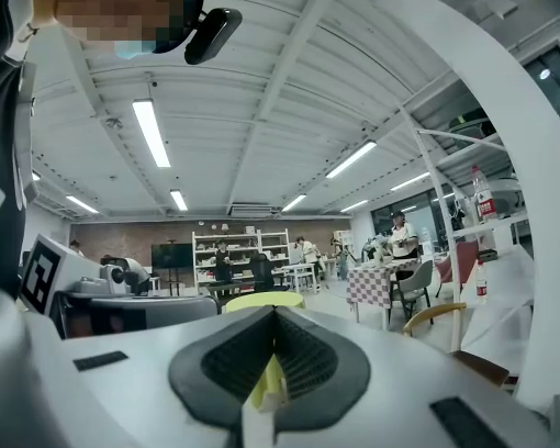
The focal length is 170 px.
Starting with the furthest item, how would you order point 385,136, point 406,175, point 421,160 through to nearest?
point 406,175, point 421,160, point 385,136

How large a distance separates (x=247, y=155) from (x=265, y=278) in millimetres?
2302

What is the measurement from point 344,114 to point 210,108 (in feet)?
6.043

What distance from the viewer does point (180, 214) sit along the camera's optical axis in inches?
186.04

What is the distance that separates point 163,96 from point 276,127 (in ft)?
4.981

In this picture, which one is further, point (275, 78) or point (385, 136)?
point (385, 136)

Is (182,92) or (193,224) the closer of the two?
(182,92)

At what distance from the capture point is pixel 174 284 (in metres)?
4.241

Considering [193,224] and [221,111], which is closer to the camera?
[221,111]

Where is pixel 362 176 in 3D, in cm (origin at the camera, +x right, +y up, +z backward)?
(218.5, 126.4, -403.4)

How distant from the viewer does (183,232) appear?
4681mm

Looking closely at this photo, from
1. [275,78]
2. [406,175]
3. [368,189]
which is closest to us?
[275,78]

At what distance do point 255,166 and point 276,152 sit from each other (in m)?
0.569

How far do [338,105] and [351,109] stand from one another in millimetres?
216

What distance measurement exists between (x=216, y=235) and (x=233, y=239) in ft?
1.739

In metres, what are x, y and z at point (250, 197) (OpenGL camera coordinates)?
(-0.833, 0.775, -4.663)

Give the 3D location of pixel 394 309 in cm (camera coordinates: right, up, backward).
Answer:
(173.0, -126.6, -203.3)

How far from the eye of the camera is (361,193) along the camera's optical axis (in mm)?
4887

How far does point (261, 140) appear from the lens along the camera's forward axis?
250.4 centimetres

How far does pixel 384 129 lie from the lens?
222.2 centimetres

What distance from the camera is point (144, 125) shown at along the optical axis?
127.1 cm

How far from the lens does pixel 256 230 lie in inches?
205.49

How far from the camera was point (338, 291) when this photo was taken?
12.308 ft
